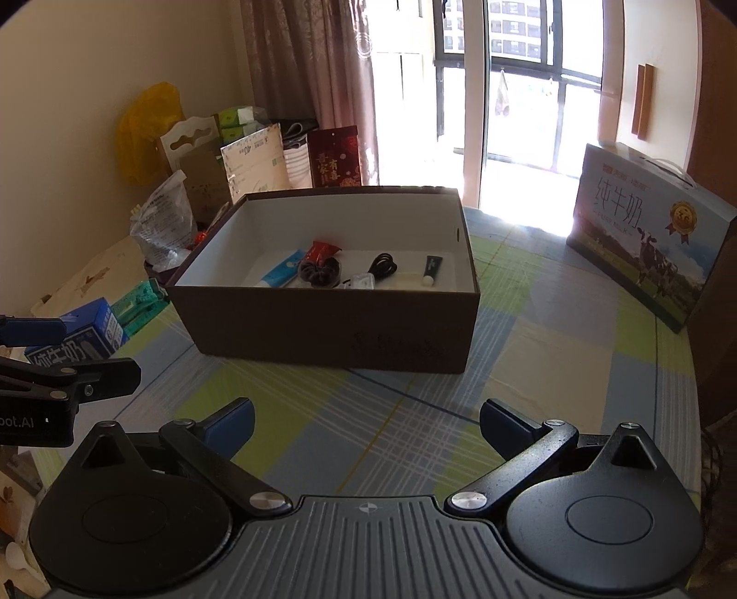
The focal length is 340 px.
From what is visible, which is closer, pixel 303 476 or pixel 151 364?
pixel 303 476

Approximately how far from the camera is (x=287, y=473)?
1.014ft

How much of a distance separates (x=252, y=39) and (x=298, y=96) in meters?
0.495

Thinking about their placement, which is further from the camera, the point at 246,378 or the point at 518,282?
the point at 518,282

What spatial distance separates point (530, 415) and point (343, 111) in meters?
1.678

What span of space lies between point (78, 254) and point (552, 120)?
2402 mm

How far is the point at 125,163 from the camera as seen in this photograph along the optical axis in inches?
47.90

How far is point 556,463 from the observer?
7.2cm

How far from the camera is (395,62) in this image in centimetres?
138.3

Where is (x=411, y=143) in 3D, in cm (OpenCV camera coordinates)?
(23.3, -92.5, 163.9)

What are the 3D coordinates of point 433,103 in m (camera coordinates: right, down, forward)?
(0.332, -1.073, 1.455)

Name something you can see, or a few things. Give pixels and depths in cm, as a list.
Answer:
- small dark tube (433,270): 50.0 cm

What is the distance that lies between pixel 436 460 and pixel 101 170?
180.4cm

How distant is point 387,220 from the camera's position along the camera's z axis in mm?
525

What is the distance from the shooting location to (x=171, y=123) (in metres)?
1.201

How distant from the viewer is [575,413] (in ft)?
1.056

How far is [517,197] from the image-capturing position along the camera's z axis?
157.6 cm

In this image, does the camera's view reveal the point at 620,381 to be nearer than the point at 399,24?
Yes
